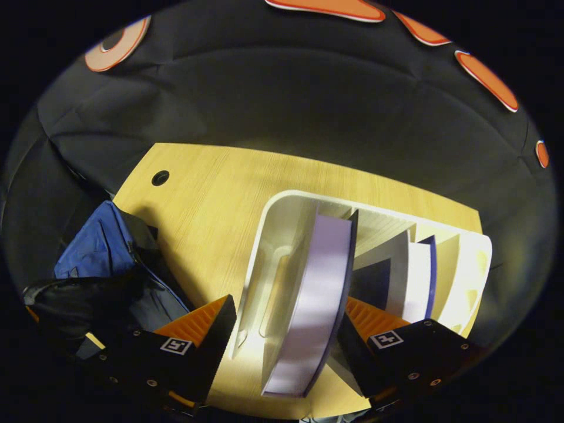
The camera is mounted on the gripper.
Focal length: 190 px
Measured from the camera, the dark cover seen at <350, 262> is 0.118 m away.
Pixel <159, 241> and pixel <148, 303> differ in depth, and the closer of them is pixel <148, 303>.
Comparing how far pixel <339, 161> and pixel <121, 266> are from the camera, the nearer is pixel <121, 266>.
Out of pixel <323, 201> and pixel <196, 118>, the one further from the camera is pixel <196, 118>.
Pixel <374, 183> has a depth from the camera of 0.407 m.
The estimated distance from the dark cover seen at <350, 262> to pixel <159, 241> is 0.371 m.
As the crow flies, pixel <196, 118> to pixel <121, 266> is 0.344 m.
